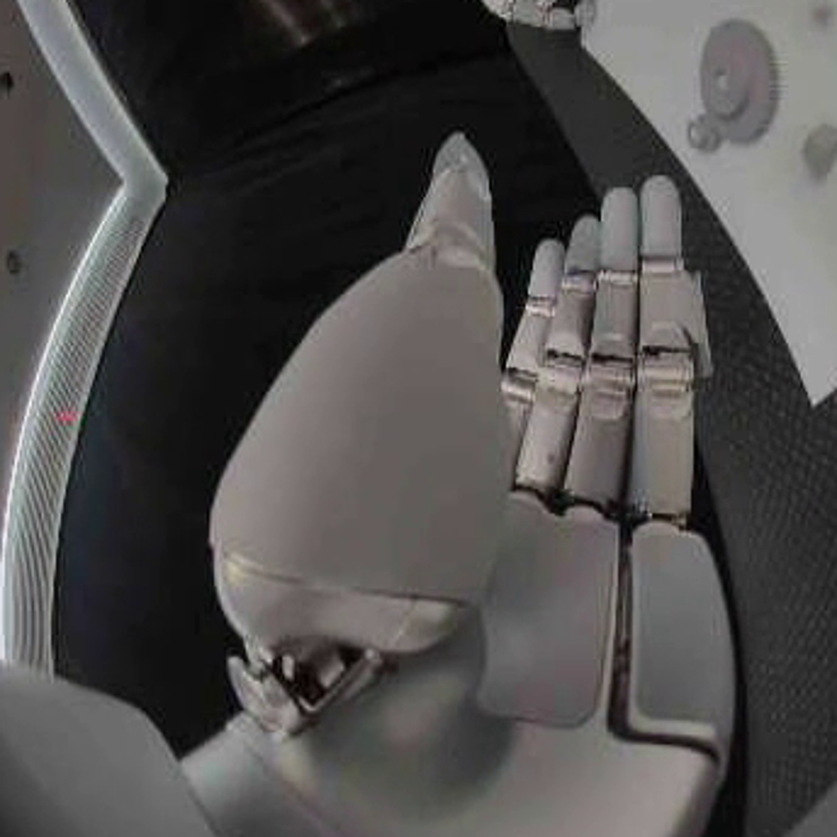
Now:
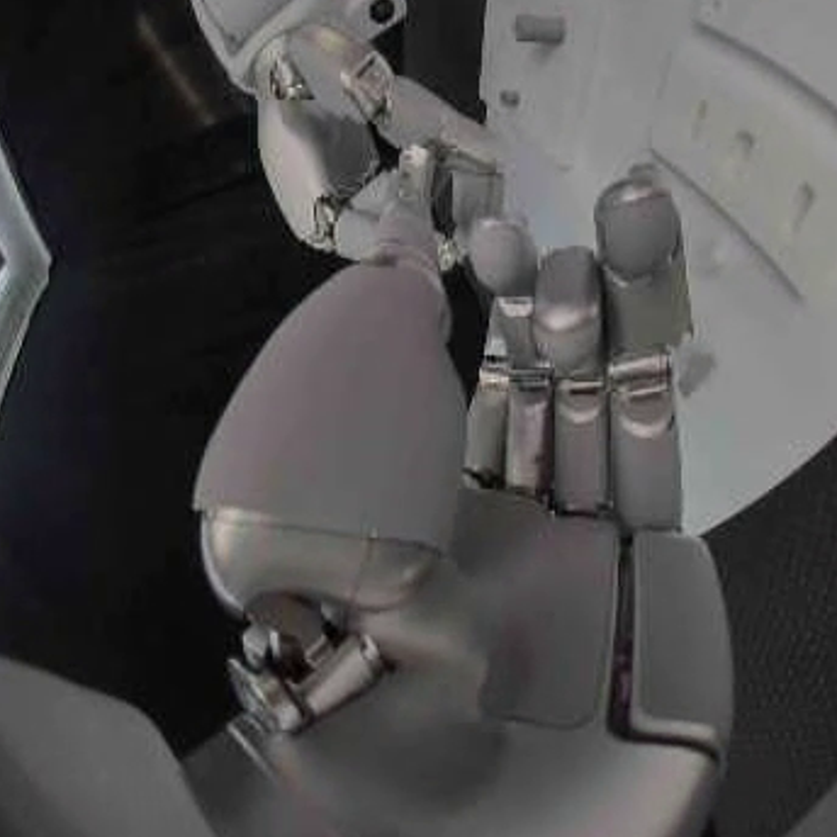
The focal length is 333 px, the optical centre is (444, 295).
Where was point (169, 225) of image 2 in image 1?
[272, 140]
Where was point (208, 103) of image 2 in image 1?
[302, 24]
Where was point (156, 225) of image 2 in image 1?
[260, 142]
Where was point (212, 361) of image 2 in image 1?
[313, 252]
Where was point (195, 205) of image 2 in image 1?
[297, 121]
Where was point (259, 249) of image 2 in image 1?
[360, 151]
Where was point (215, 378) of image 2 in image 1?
[315, 266]
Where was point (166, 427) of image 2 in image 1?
[266, 312]
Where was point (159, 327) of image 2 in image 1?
[263, 227]
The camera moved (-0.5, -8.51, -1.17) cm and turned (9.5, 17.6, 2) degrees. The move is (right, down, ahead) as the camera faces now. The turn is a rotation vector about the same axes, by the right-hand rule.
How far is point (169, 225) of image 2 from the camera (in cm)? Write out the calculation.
In image 1: (272, 140)
Lens distortion: too large to triangulate
Estimated depth ≈ 111.3 cm
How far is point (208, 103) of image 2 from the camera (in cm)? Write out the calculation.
In image 1: (302, 24)
Lens distortion: too large to triangulate
Estimated depth ≈ 103.6 cm
